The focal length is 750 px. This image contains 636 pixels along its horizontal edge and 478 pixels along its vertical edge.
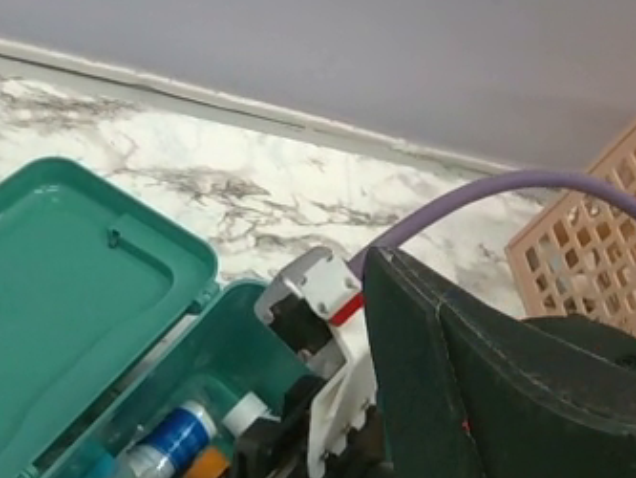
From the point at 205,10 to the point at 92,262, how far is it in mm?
274

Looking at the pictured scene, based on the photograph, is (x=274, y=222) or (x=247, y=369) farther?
(x=274, y=222)

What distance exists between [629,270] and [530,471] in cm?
55.2

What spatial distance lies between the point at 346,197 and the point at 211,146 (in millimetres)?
132

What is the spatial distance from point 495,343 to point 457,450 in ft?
0.051

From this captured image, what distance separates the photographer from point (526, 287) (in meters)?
0.696

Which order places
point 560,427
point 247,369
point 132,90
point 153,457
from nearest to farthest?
point 560,427
point 153,457
point 247,369
point 132,90

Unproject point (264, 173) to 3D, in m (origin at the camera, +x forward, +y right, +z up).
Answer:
(0.671, -0.049, 0.059)

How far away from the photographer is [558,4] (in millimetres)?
644

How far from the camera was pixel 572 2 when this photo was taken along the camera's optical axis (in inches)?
25.30

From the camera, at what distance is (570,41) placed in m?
0.676

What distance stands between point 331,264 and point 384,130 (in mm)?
484

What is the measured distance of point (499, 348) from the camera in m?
0.097

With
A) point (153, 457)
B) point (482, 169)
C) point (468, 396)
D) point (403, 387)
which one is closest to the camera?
point (468, 396)

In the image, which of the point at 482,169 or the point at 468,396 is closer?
the point at 468,396

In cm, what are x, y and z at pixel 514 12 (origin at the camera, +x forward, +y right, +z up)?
(64.8, 16.5, 19.2)

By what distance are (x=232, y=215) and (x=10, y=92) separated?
0.726 feet

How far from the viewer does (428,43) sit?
671 millimetres

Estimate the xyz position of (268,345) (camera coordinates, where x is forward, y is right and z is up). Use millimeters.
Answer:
(491, -33, -68)

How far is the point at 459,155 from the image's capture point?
78.0cm

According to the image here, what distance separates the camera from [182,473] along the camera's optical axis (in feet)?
1.551

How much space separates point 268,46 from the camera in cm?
66.7
